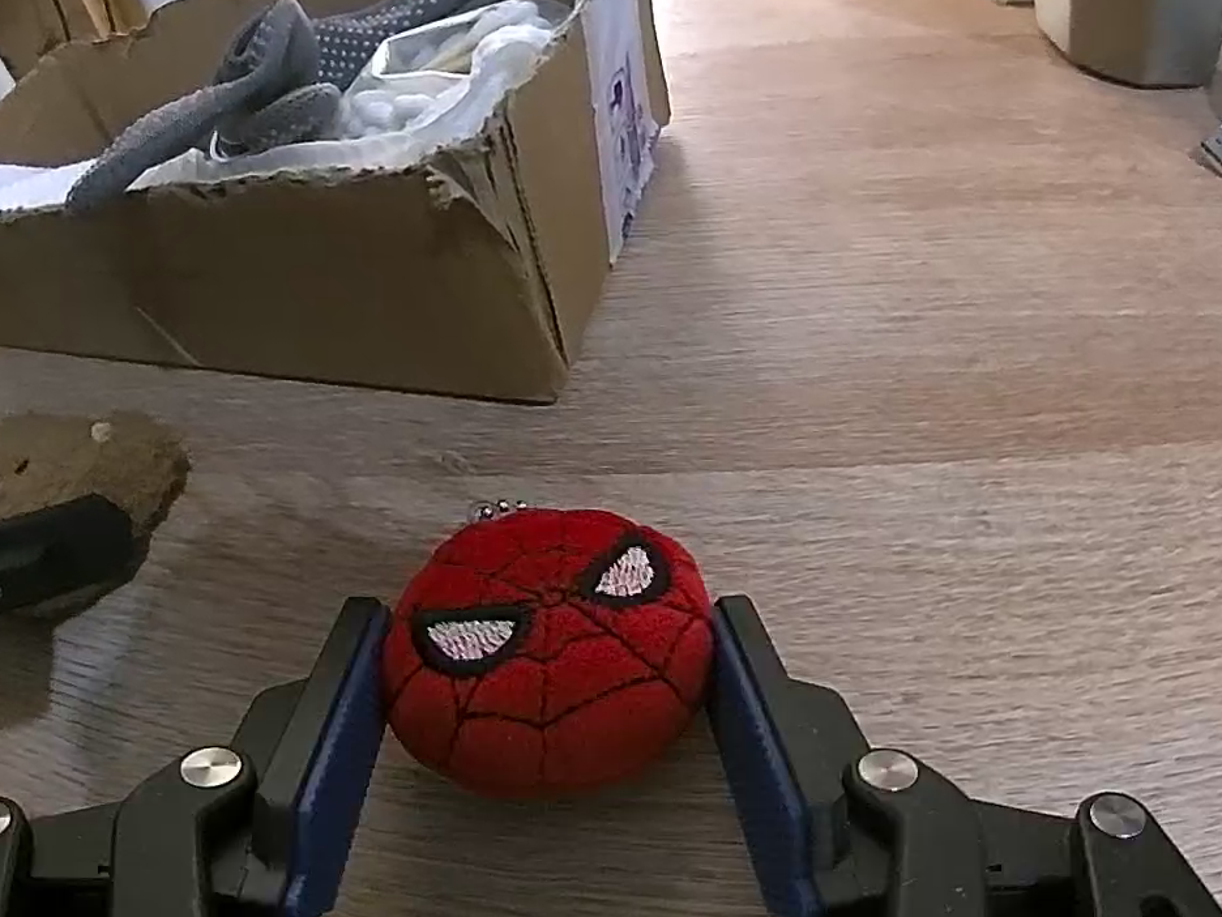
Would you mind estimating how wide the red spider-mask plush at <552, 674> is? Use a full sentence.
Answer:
Measured across, the red spider-mask plush at <552, 674> comes to 45 millimetres.
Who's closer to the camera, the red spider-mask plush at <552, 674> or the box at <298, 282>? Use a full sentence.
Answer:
Of the red spider-mask plush at <552, 674> and the box at <298, 282>, nearest the camera position is the red spider-mask plush.
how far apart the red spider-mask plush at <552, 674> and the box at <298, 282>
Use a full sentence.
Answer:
The red spider-mask plush at <552, 674> and the box at <298, 282> are 97 millimetres apart.
